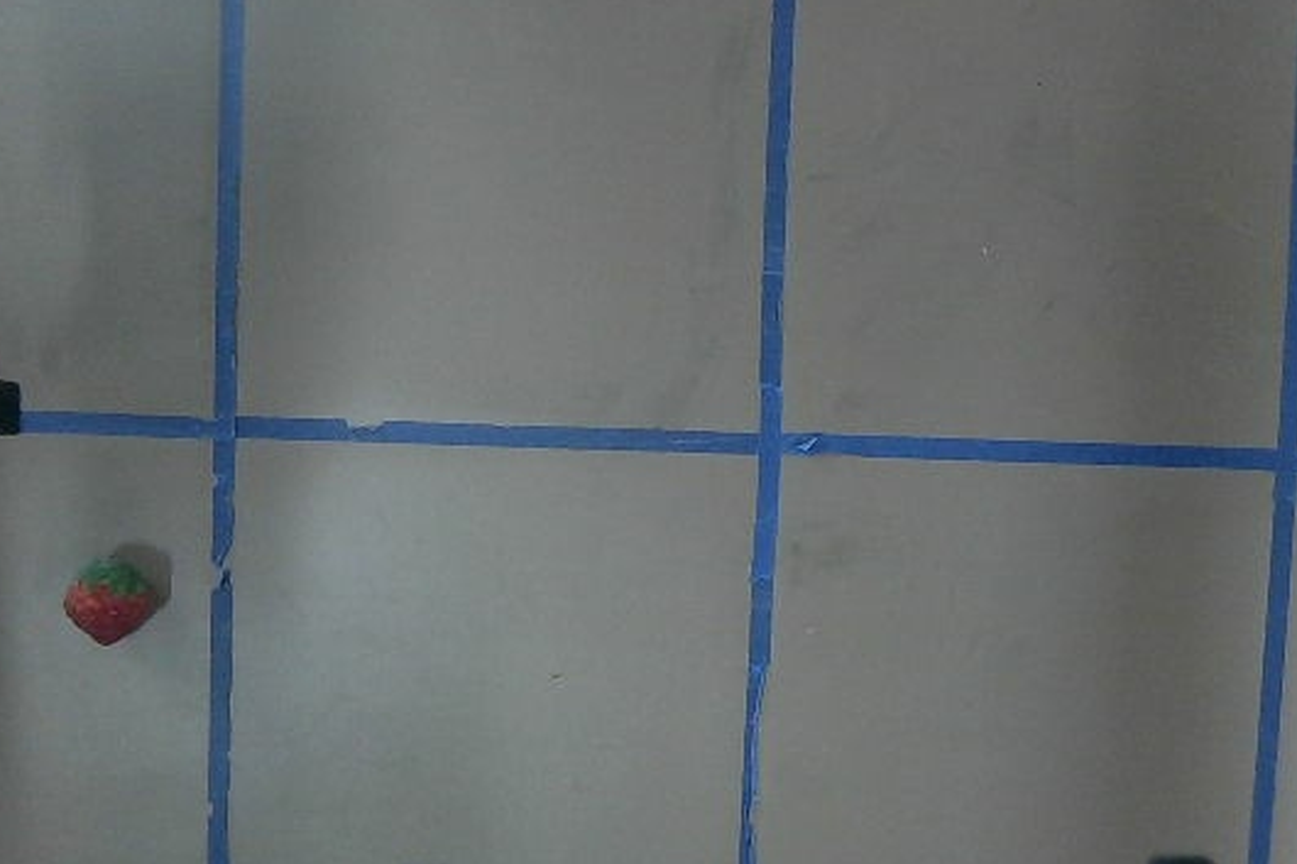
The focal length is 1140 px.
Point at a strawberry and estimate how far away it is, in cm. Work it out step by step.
Position in the image: (108, 600)
Edge pixels: (81, 572), (136, 627)
Apparent span = sqrt((136 - 81)^2 + (627 - 572)^2) = 78 px
Physical span ≈ 3.3 cm
Depth = focal length * physical span / apparent span = 1140 * 3.3 / 78 = 48.2 cm
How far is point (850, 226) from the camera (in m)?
0.506
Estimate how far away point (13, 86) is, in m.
0.495
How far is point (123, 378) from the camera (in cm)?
50.3
